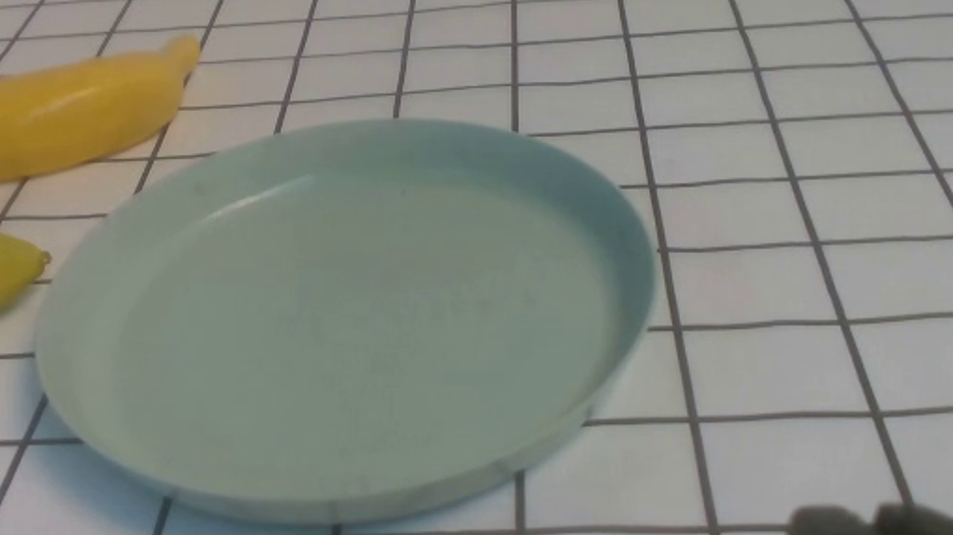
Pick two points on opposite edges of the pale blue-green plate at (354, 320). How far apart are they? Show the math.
True span ≈ 18.6 cm
Edges: (40, 322), (645, 322)
Span in pixels = 645 − 40 = 605 px
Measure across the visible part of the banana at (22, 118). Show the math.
True span ≈ 3.8 cm
Edges: (16, 77), (32, 175)
Span in pixels = √((32 − 16)² + (175 − 77)²) = 99 px
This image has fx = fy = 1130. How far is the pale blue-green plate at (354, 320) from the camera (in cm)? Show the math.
Depth = focal length × true span / span in pixels = 1130 × 18.6 / 605 = 34.7 cm
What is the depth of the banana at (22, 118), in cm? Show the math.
Depth = focal length × true span / span in pixels = 1130 × 3.8 / 99 = 43.4 cm
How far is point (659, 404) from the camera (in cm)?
32.9
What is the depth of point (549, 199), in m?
0.41
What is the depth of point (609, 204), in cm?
38.6
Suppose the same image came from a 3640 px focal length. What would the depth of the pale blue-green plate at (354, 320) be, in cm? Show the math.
Depth = focal length × true span / span in pixels = 3640 × 18.6 / 605 = 111.9 cm
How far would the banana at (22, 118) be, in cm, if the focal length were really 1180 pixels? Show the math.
Depth = focal length × true span / span in pixels = 1180 × 3.8 / 99 = 45.3 cm
